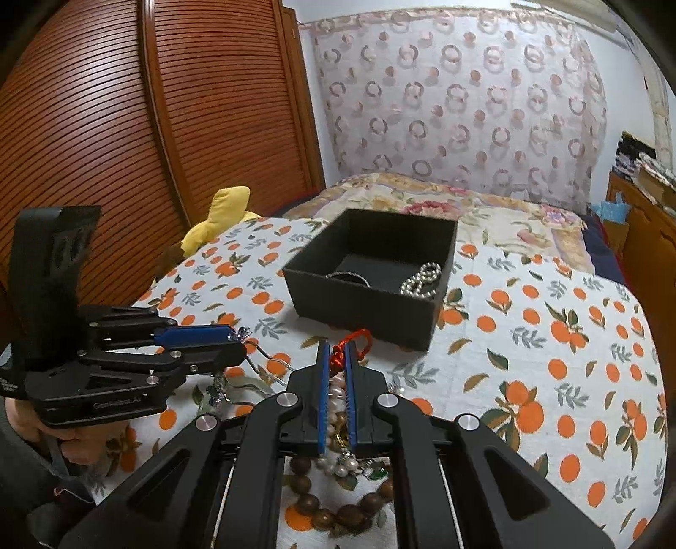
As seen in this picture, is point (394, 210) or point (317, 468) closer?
point (317, 468)

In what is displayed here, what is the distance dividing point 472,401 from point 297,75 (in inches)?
57.56

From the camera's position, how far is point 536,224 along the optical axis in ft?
2.809

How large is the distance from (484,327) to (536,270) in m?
0.129

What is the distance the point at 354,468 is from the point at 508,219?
1138 mm

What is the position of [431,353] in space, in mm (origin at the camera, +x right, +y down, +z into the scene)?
(75, 55, 194)

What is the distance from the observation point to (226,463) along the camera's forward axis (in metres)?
0.061

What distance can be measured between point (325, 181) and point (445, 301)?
228.8 cm

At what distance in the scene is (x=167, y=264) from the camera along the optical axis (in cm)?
52.2

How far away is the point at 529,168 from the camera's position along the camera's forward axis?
1.382 m

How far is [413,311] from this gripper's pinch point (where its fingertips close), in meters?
0.070

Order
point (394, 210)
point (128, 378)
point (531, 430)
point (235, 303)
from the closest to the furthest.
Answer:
point (128, 378), point (531, 430), point (235, 303), point (394, 210)

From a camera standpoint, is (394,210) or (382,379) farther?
(394,210)

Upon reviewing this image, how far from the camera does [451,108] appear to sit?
4.727 feet

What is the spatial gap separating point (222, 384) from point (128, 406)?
7.9 centimetres

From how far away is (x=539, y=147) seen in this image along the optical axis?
1.232m

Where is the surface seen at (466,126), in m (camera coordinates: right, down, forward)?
(0.945, -1.155, 1.470)

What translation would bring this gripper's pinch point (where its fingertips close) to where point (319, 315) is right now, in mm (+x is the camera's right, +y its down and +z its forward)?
(-16, -9, 104)

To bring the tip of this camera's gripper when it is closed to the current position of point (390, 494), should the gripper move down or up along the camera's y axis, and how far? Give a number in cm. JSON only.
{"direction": "down", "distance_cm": 8.2}

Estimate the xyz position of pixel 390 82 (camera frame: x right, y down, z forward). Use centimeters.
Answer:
(41.1, -154.9, 150.9)

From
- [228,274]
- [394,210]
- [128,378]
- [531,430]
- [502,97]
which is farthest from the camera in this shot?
[502,97]

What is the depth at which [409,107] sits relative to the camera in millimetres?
1587

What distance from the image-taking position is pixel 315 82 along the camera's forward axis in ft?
5.693

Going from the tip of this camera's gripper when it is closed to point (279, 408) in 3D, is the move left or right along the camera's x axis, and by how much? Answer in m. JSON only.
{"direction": "left", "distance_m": 0.019}

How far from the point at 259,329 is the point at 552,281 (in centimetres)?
33.0

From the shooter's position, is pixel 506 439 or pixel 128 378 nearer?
pixel 128 378

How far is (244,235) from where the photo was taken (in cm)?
42.5
